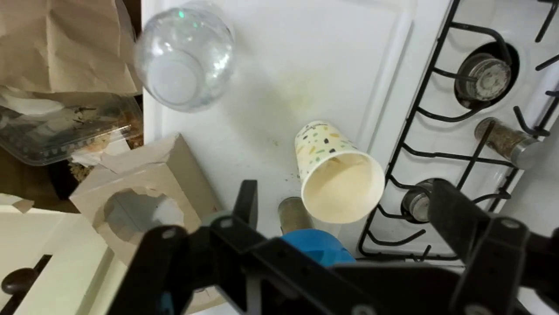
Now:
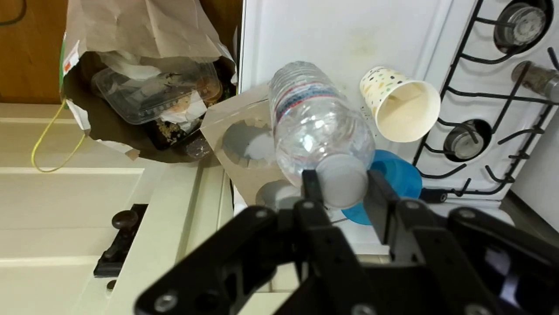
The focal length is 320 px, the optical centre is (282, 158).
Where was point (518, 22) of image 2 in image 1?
[481, 75]
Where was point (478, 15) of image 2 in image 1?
[436, 65]
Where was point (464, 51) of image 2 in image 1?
[420, 104]
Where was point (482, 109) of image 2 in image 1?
[444, 167]
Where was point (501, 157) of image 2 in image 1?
hidden
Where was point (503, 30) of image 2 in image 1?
[464, 84]
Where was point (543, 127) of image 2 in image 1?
[509, 191]
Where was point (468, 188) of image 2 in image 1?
[429, 254]
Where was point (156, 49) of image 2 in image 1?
[47, 81]
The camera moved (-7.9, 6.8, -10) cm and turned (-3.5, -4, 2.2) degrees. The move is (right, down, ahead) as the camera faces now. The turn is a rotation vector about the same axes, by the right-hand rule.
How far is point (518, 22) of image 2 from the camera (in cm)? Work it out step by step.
Match in image 1: (481, 75)
Lens distortion: small
Corrected for the turn = (481, 75) rotated by (3.5, 4, -2.2) degrees = (514, 41)
Disparity in y = 41 − 22 = 19 px
Pixels from centre = 41 − 158 = -117 px
Depth = (focal length × move down − pixels from centre × move ahead) / disparity = (320 × 6.8 − (-117) × (-10)) / 19 = (2176 − 1170) / 19 = 1006 / 19 = 52.9 cm
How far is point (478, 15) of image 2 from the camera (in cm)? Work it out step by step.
Match in image 1: (436, 65)
Lens distortion: small
Corrected for the turn = (436, 65) rotated by (3.5, 4, -2.2) degrees = (464, 33)
Disparity in y = 33 − 15 = 18 px
Pixels from centre = 33 − 158 = -125 px
Depth = (focal length × move down − pixels from centre × move ahead) / disparity = (320 × 6.8 − (-125) × (-10)) / 18 = (2176 − 1250) / 18 = 926 / 18 = 51.4 cm
